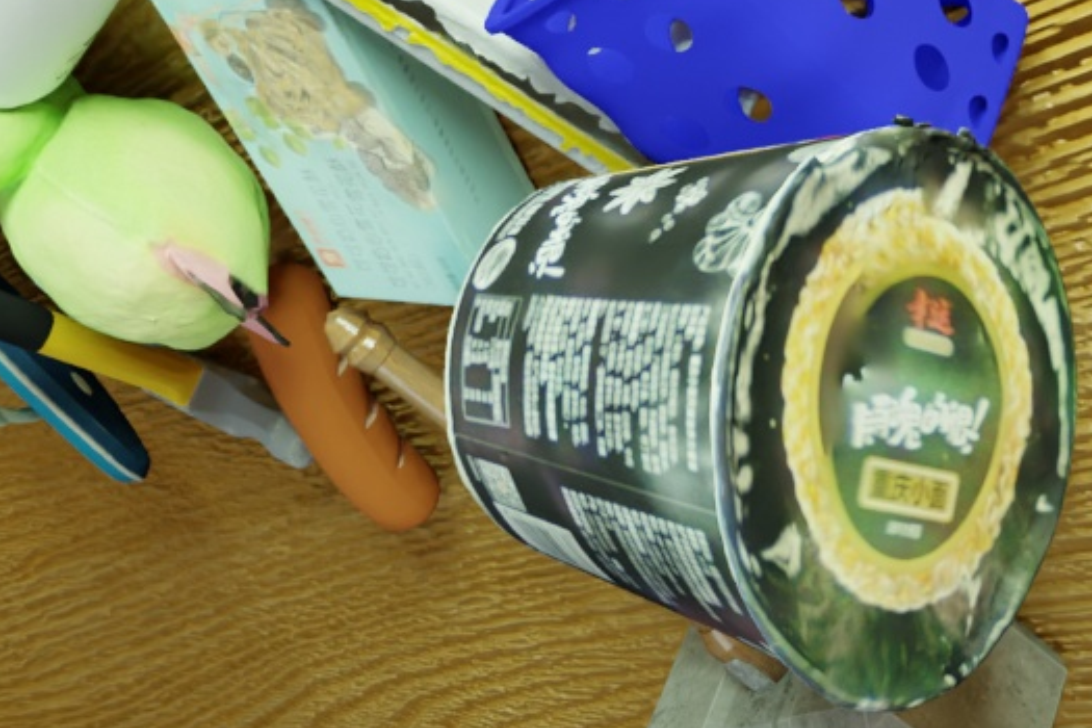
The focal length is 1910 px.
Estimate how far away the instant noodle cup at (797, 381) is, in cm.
48.2
